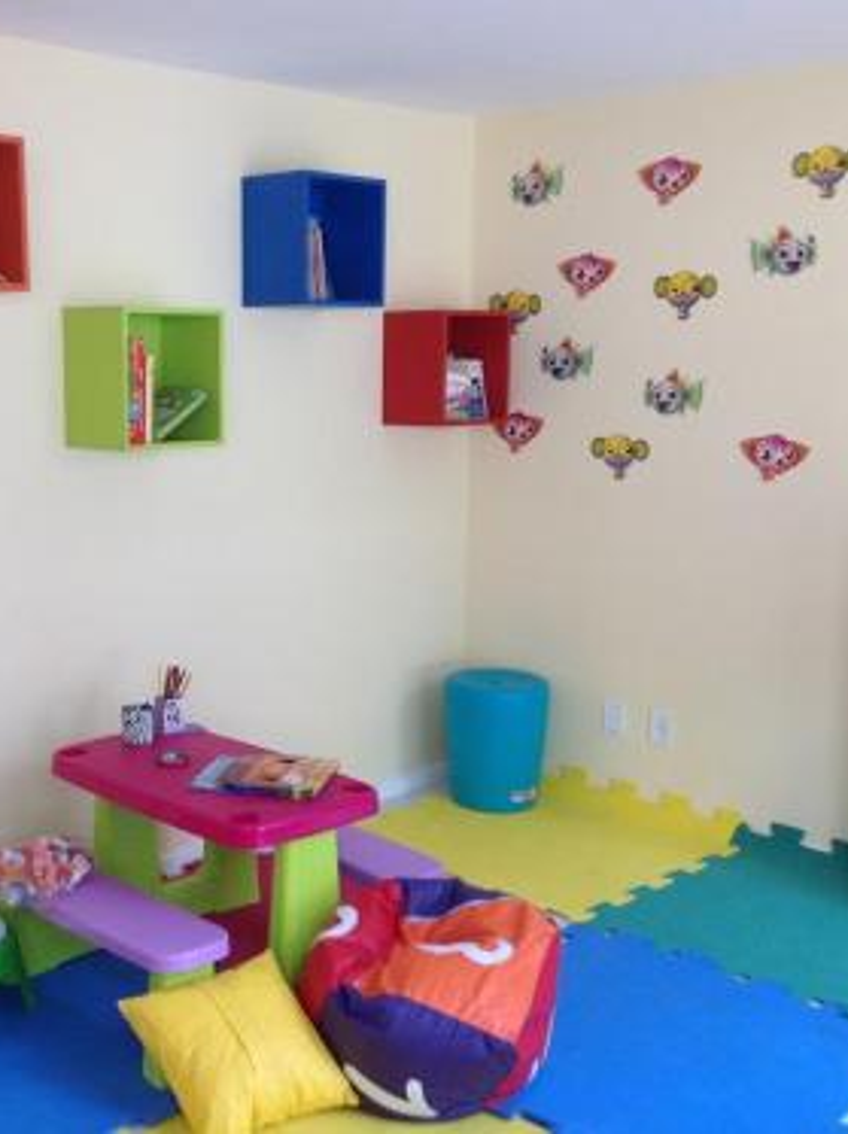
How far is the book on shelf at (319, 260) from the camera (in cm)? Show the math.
Opposite edges: (309, 218), (322, 303)
True size ≈ 24.8 cm
Size in pixels = √((322 − 309)² + (303 − 218)²) = 86 px
Focal length ≈ 1420 px
Distance = focal length × true size ÷ size in pixels = 1420 × 24.8 ÷ 86 = 409.5 cm
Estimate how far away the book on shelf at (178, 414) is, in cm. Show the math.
Opposite edges: (153, 402), (206, 402)
True size ≈ 14.4 cm
Size in pixels = 206 − 153 = 53 px
Distance = focal length × true size ÷ size in pixels = 1420 × 14.4 ÷ 53 = 385.8 cm
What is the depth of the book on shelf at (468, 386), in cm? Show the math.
Opposite edges: (466, 357), (466, 424)
True size ≈ 21.7 cm
Size in pixels = 424 − 357 = 67 px
Distance = focal length × true size ÷ size in pixels = 1420 × 21.7 ÷ 67 = 459.9 cm
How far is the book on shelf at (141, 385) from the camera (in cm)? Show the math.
Opposite edges: (141, 337), (140, 447)
True size ≈ 28.2 cm
Size in pixels = √((141 − 140)² + (447 − 337)²) = 110 px
Distance = focal length × true size ÷ size in pixels = 1420 × 28.2 ÷ 110 = 364.0 cm
